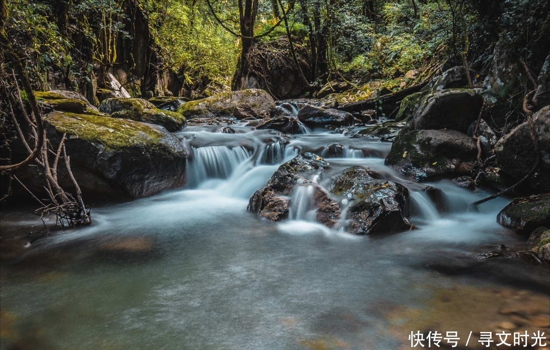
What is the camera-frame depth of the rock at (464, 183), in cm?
557.4
